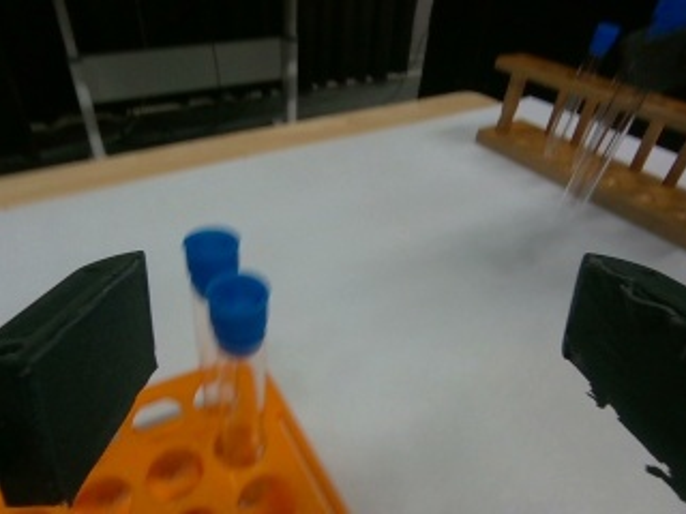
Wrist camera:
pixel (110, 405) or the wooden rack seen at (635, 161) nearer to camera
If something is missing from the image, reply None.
Pixel (110, 405)
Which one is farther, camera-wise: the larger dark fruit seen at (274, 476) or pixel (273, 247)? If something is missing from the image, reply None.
None
